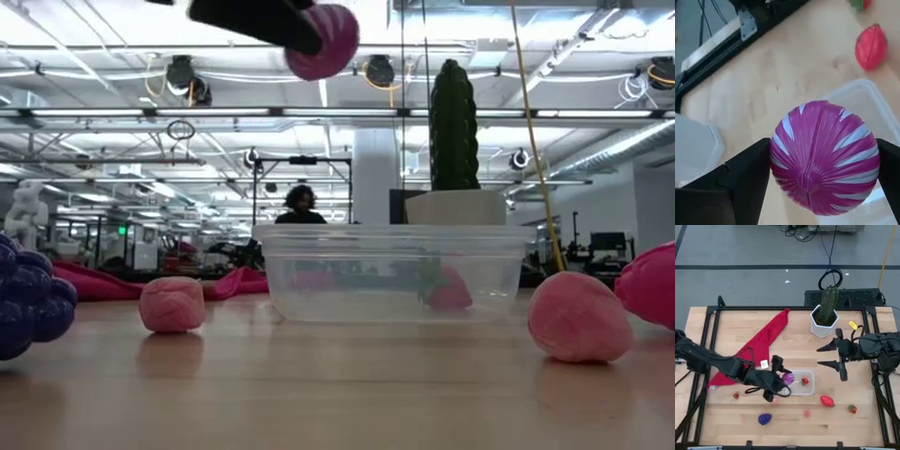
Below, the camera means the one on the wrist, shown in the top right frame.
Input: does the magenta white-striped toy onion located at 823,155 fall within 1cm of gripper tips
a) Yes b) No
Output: b
